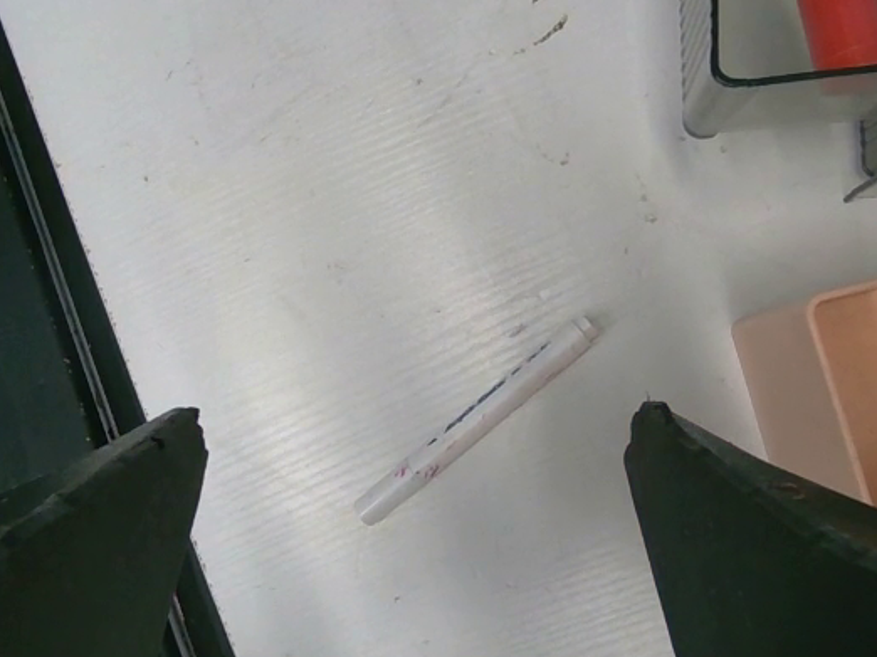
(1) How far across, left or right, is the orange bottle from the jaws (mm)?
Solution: right by 126 millimeters
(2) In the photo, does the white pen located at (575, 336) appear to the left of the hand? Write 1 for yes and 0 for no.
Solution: 0
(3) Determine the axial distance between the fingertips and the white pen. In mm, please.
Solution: 102 millimeters
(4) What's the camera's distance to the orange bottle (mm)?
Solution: 213 millimeters
